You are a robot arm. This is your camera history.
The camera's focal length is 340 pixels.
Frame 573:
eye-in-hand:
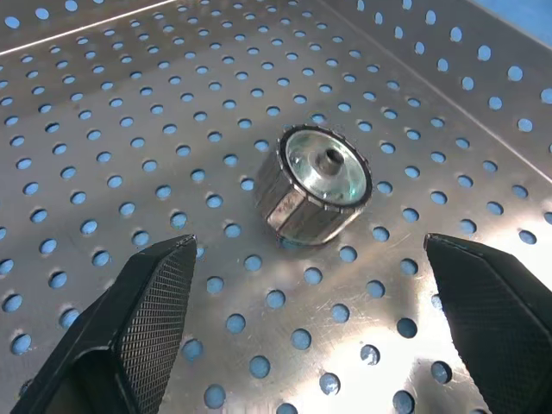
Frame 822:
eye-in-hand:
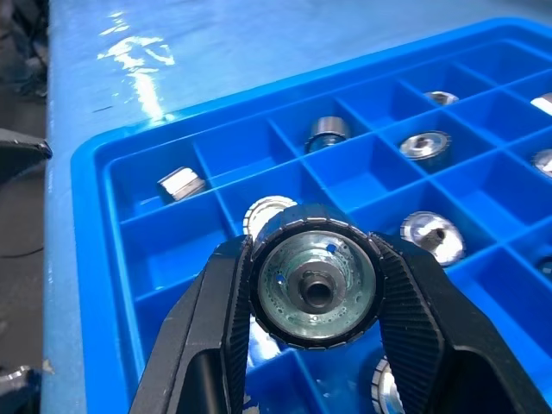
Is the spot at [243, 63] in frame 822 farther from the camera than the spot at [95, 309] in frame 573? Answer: Yes.
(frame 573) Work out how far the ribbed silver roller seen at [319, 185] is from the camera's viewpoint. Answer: 0.107 metres.
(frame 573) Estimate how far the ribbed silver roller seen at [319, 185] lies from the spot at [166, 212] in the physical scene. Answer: 0.065 metres.
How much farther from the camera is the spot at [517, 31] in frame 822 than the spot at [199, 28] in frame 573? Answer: 0.057 metres.
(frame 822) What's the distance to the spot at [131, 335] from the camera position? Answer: 0.132 metres.
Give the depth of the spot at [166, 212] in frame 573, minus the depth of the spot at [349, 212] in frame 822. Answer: -0.047 metres.
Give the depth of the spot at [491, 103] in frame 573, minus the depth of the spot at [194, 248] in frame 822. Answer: -0.052 metres.
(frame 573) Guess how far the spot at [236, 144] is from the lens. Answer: 0.156 metres.
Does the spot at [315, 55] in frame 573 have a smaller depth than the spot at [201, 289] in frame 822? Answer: No.
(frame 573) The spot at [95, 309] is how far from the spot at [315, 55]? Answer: 0.174 metres.
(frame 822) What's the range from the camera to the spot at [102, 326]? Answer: 0.128 metres.
